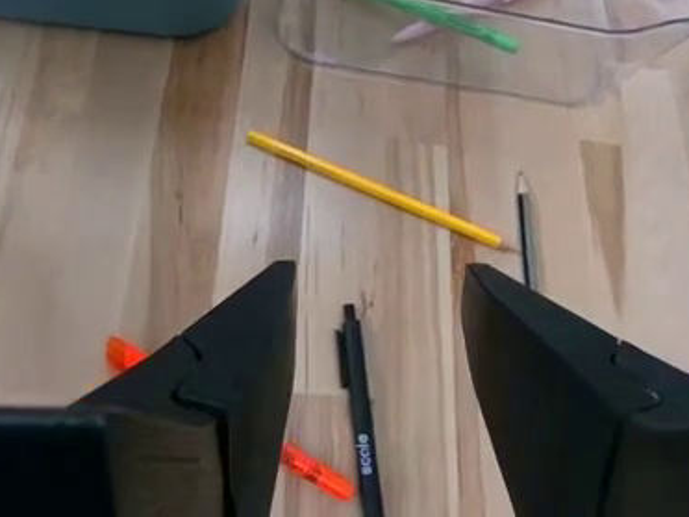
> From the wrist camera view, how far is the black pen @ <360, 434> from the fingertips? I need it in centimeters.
21.4
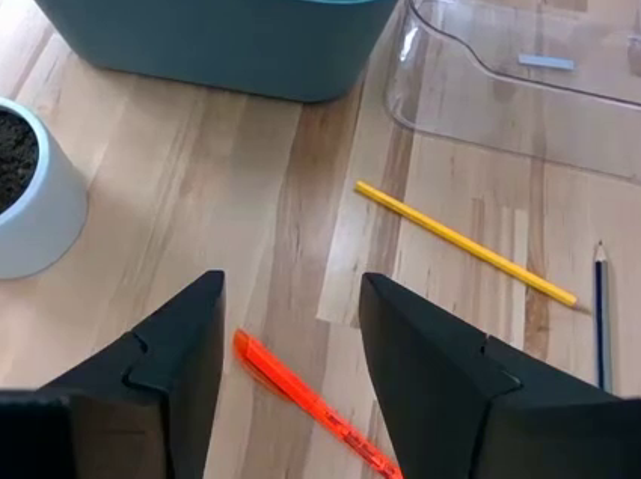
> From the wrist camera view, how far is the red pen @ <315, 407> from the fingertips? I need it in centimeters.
20.9
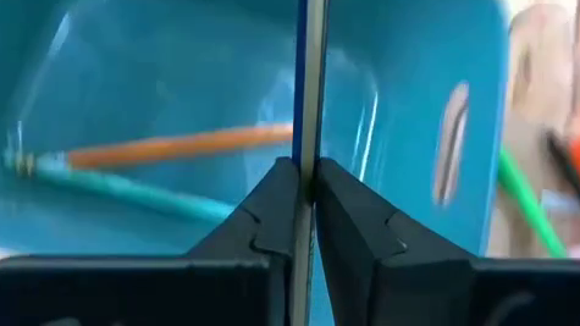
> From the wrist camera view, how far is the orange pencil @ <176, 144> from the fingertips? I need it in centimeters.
18.2
